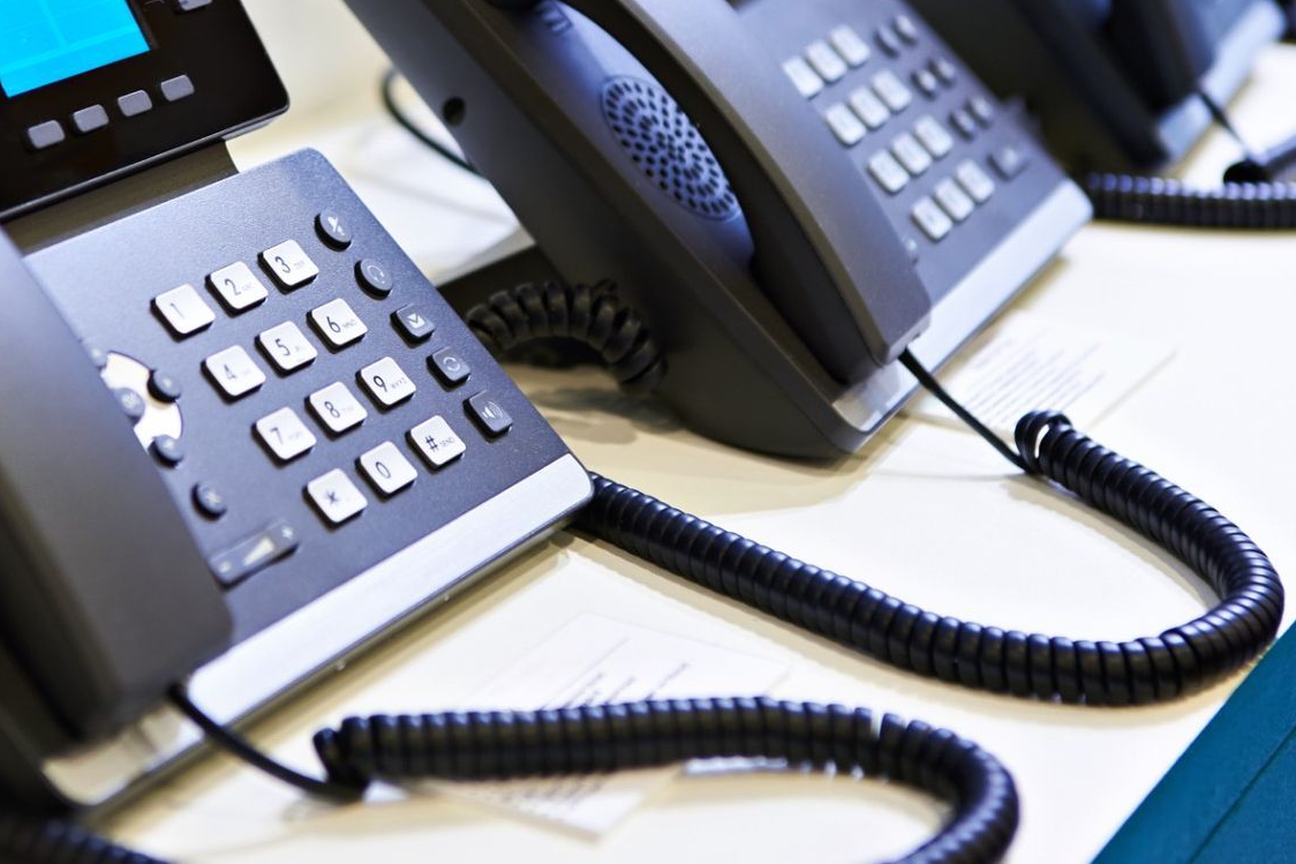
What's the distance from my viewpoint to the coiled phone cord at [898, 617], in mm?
I'd estimate 692 mm.
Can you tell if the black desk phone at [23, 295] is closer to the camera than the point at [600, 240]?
yes
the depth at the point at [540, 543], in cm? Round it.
It's roughly 74 cm from the lens.
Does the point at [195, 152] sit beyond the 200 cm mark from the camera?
no
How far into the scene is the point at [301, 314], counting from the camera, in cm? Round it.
Looks like 71 cm.
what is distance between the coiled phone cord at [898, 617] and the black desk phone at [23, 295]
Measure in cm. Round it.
Around 20 cm, point to point.
